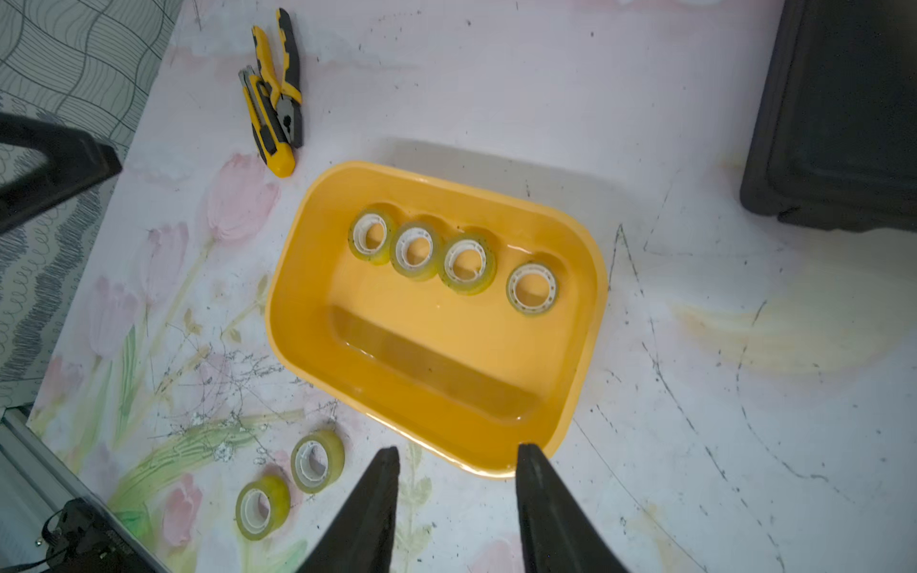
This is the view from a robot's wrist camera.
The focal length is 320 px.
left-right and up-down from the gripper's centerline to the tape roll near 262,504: 187 mm to the left; 233 mm down
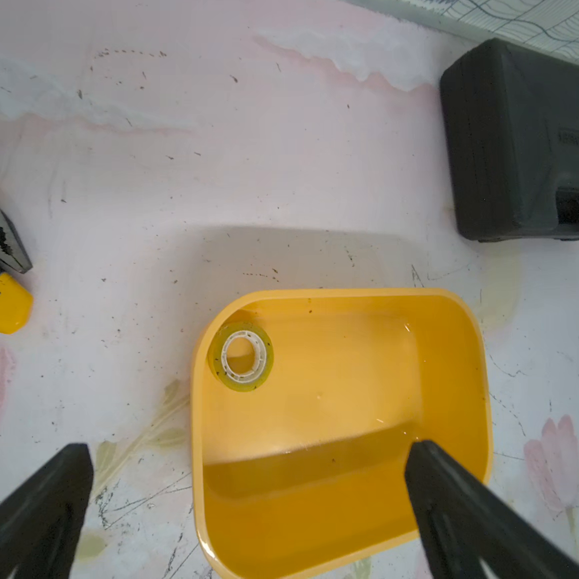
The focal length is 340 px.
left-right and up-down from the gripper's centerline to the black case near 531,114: 286 mm to the right; 66 mm up
